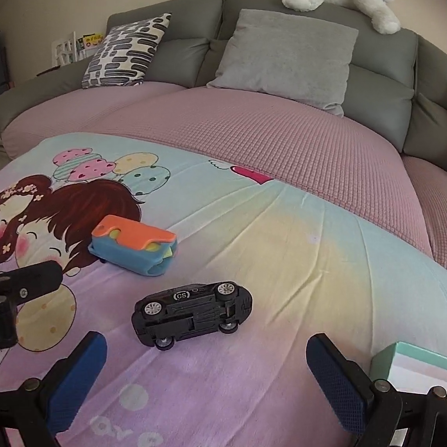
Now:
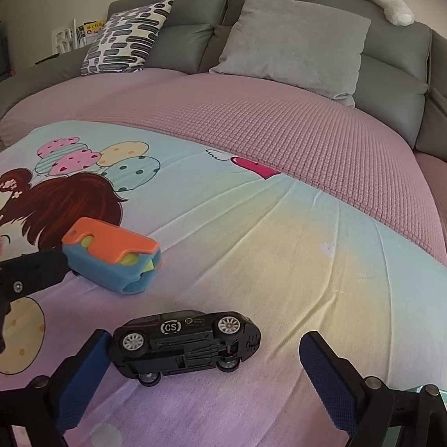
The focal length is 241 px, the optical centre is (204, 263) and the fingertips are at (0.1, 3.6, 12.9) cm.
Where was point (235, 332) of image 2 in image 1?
[230, 293]
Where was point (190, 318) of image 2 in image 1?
[196, 288]
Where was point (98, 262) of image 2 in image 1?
[126, 250]
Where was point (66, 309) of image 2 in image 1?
[96, 291]
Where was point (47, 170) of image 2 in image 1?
[66, 176]
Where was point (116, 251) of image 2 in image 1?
[141, 240]
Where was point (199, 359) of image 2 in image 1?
[205, 322]
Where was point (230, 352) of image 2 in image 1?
[229, 314]
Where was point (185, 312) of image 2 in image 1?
[193, 285]
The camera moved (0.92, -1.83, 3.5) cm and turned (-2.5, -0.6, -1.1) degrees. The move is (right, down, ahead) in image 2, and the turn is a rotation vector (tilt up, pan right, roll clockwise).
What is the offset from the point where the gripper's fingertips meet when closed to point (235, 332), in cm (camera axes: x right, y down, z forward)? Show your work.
Match in image 1: (230, 293)
Lens distortion: small
Without the rotation = (230, 293) rotated by (2.5, 0.6, 1.1) degrees = (232, 283)
Shift in y = 283 − 332 = -49 px
Pixels from centre = 283 − 263 = 20 px
Depth = (focal length × move down − pixels from centre × move ahead) / shift = (241 × (-1.83) − 20 × 3.5) / (-49) = (-441.03 − 70) / (-49) = -511.03 / (-49) = 10.4 cm
Right of the camera = (x − centre x) × depth / focal length = (235 − 204) × 10.4 / 241 = 1.3 cm
Down from the camera = (y − centre y) × depth / focal length = (332 − 263) × 10.4 / 241 = 3.0 cm
Offset = (right, down, depth) − fingertips = (1.3, 3.0, 10.4) − (0.1, 3.6, 12.9) = (1.2, -0.6, -2.5) cm
Would closing now pinch that exact spot? maybe
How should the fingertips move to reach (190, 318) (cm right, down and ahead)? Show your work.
Match in image 1: (196, 288)
Lens distortion: small
Without the rotation = (196, 288) rotated by (2.5, 0.6, 1.1) degrees = (198, 277)
Shift in y = 277 − 318 = -41 px
Pixels from centre = 277 − 263 = 14 px
Depth = (focal length × move down − pixels from centre × move ahead) / shift = (241 × (-1.83) − 14 × 3.5) / (-41) = (-441.03 − 49) / (-41) = -490.03 / (-41) = 12.0 cm
Right of the camera = (x − centre x) × depth / focal length = (190 − 204) × 12.0 / 241 = -0.7 cm
Down from the camera = (y − centre y) × depth / focal length = (318 − 263) × 12.0 / 241 = 2.7 cm
Offset = (right, down, depth) − fingertips = (-0.7, 2.7, 12.0) − (0.1, 3.6, 12.9) = (-0.8, -0.9, -0.9) cm
Would closing now pinch that exact spot? maybe
